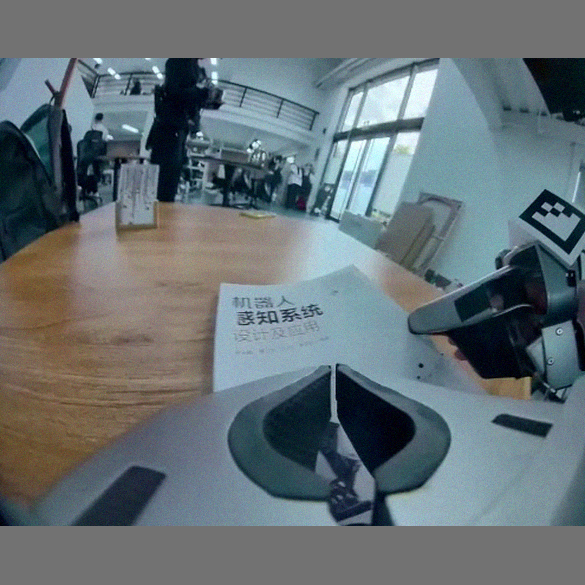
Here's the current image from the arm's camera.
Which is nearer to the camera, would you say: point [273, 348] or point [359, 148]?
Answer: Of point [359, 148] and point [273, 348], the one nearer the lens is point [273, 348].
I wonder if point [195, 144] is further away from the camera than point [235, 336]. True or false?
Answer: True.
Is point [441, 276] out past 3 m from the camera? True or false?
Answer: False.
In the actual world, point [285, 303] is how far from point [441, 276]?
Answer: The distance of point [285, 303] from point [441, 276] is about 2.61 m.
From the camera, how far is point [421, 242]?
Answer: The distance between the lens and point [421, 242] is 1.97 m.
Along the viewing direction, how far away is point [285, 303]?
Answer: The estimated depth of point [285, 303] from the camera is 0.20 m.
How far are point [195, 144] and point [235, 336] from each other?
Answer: The 3D distance between point [195, 144] and point [235, 336] comes to 6.59 m.
